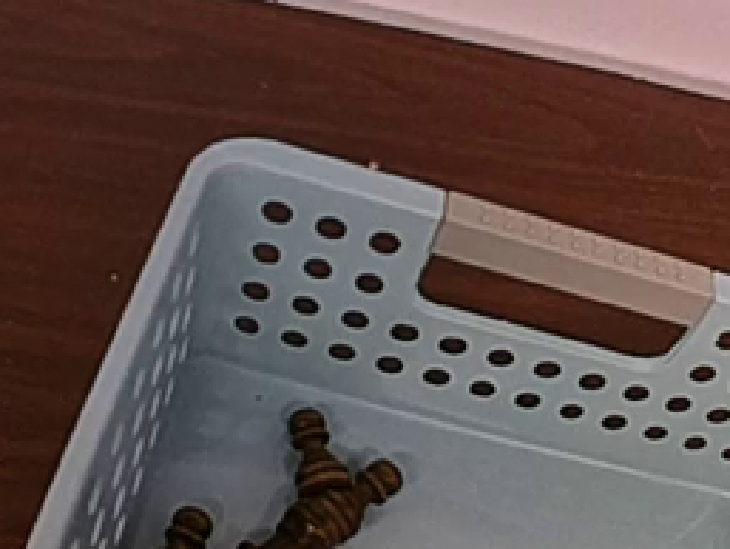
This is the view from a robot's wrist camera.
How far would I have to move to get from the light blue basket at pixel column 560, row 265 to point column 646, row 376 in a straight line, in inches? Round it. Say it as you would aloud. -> two inches
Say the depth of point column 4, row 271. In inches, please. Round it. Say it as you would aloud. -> twelve inches
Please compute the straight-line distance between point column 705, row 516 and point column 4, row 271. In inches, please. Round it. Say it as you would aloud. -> ten inches
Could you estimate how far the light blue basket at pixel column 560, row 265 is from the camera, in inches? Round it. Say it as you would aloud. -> ten inches
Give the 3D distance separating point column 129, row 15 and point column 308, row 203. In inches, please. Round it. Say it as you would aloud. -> eight inches
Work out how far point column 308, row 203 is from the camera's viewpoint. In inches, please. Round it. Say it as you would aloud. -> ten inches
